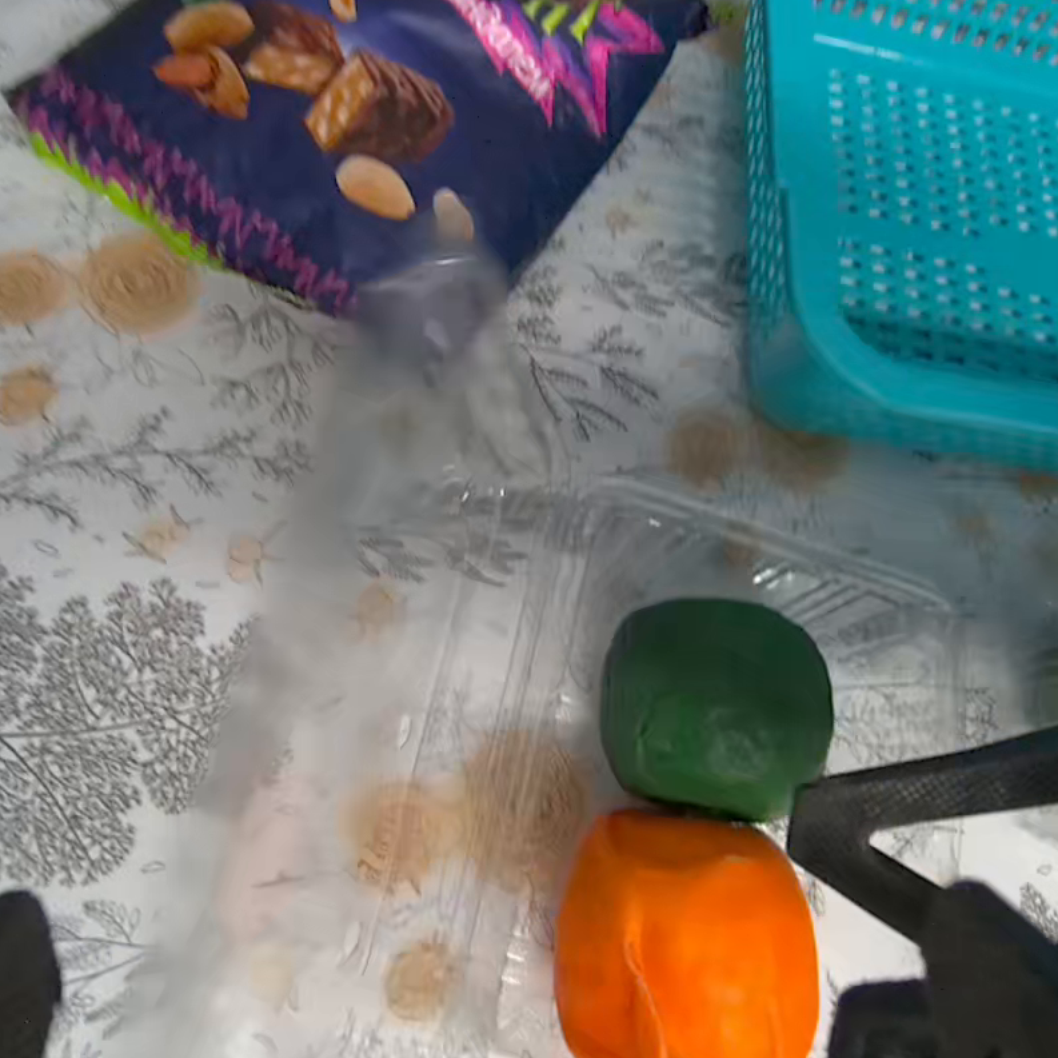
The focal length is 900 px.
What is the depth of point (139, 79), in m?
0.311
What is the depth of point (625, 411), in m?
0.351
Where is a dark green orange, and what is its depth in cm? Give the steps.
Location: (717, 707)
Edges: (600, 682), (834, 729)
Size in pixels = √((834 - 600)² + (729 - 682)²) = 239 px
Actual size ≈ 6.7 cm
Distance from the camera = focal length × actual size / size in pixels = 900 × 6.7 / 239 = 25.2 cm
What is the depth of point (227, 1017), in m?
0.260
